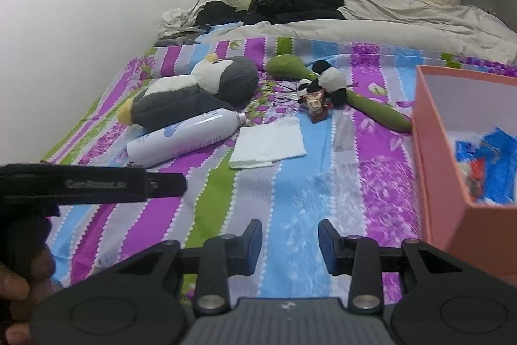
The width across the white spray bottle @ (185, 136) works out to 59 millimeters.
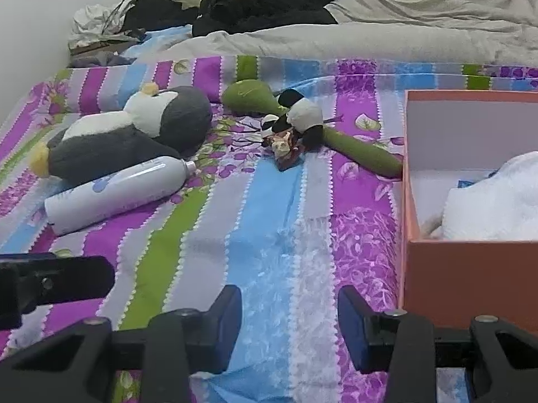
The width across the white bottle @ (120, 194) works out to 60 millimeters.
